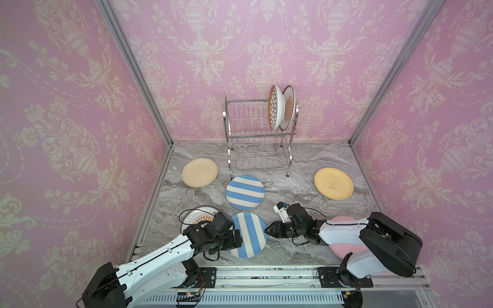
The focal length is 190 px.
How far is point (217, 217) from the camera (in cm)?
64.2
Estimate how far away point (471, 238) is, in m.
0.599
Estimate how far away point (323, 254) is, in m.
0.809
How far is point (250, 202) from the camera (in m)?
0.960
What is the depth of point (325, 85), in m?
0.963
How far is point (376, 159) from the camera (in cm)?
105.2
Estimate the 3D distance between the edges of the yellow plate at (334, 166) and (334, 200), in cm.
20.2
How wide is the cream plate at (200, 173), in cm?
21.1
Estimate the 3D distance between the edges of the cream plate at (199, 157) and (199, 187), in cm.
19.3
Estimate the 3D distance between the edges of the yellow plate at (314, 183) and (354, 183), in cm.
20.6
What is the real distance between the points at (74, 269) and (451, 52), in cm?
144.9
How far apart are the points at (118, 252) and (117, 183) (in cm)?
29.3
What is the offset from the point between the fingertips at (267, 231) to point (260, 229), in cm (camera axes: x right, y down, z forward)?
-3.3, -0.2, 1.3
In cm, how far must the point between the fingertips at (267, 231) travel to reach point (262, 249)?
7.9
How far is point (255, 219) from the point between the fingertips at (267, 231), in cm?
8.3
